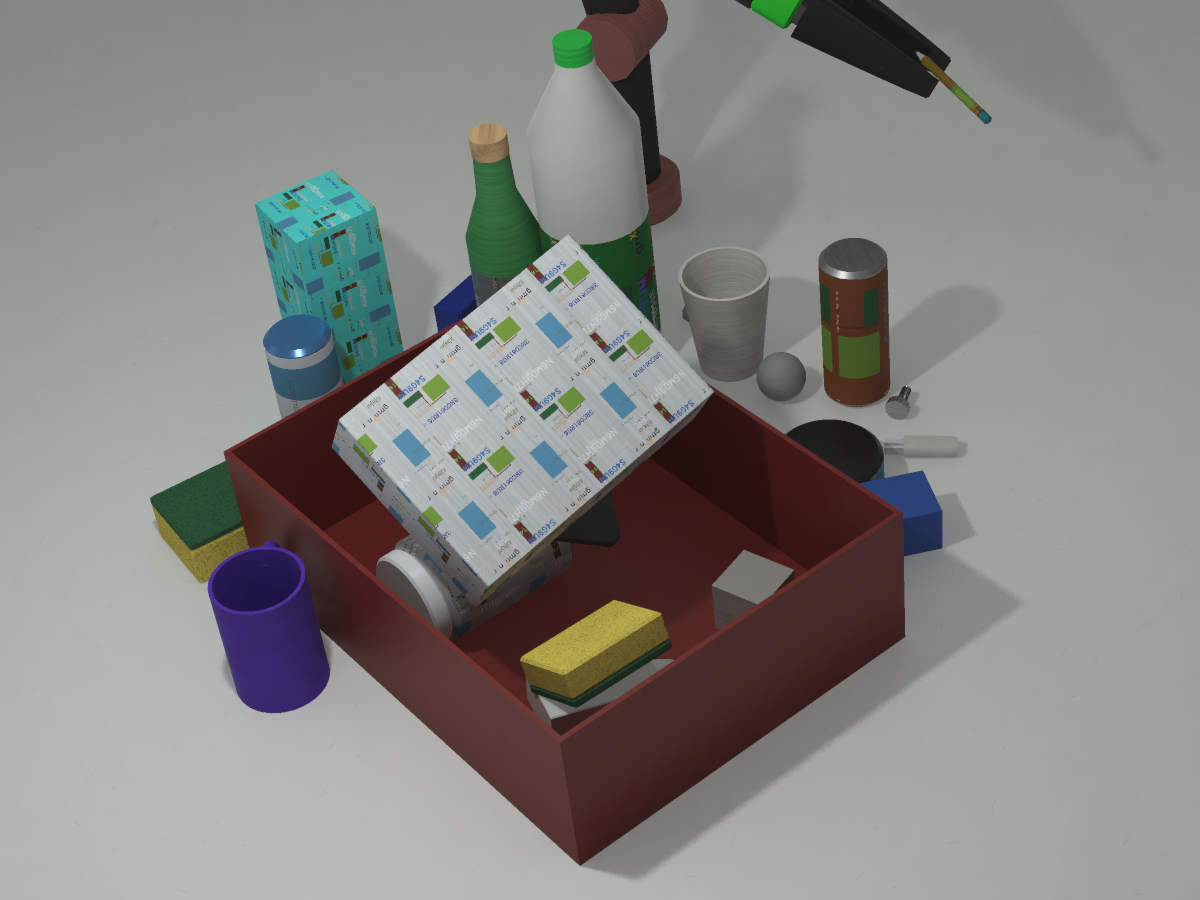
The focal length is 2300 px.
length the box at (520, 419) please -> ~0.22 meters
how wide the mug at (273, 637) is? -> ~0.07 meters
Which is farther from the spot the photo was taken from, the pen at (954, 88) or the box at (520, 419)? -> The pen
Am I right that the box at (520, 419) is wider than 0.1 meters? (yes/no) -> Yes
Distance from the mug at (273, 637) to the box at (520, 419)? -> ~0.23 meters
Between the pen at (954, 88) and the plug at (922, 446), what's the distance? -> ~0.30 meters
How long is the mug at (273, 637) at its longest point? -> ~0.12 meters
